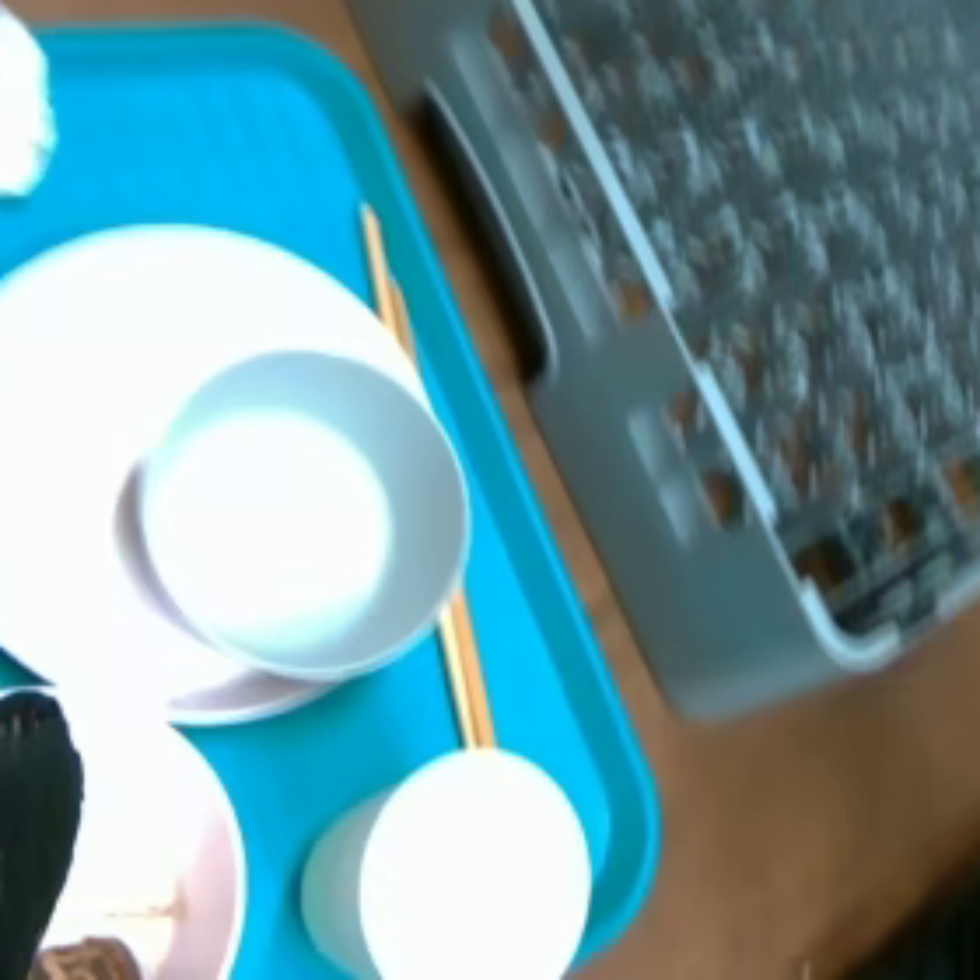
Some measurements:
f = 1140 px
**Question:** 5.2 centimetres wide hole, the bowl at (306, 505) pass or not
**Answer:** No.

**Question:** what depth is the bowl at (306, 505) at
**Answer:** About 44.7 centimetres.

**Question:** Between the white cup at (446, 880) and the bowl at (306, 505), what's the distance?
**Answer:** About 15.9 centimetres.

